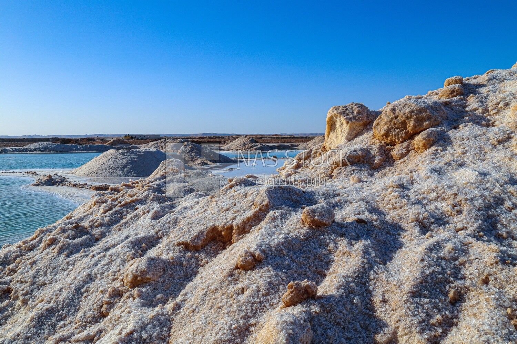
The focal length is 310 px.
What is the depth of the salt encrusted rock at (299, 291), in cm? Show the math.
Edge pixels: (281, 298), (317, 288)
Actual size ≈ 23.6 cm
Size in the image = √((317 − 281)² + (298 − 288)²) = 37 px
Depth = focal length × actual size / size in the image = 310 × 23.6 / 37 = 197.7 cm
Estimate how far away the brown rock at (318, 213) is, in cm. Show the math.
Edge pixels: (301, 215), (334, 215)
Actual size ≈ 27.9 cm
Size in the image = 334 − 301 = 33 px
Depth = focal length × actual size / size in the image = 310 × 27.9 / 33 = 262.1 cm
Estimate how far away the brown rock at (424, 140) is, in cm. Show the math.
Edge pixels: (414, 148), (436, 131)
Actual size ≈ 33.7 cm
Size in the image = √((436 − 414)² + (148 − 131)²) = 28 px
Depth = focal length × actual size / size in the image = 310 × 33.7 / 28 = 373.1 cm
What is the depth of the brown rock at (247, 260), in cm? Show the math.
Edge pixels: (252, 253), (239, 268)
Actual size ≈ 14.4 cm
Size in the image = √((252 − 239)² + (268 − 253)²) = 20 px
Depth = focal length × actual size / size in the image = 310 × 14.4 / 20 = 223.2 cm
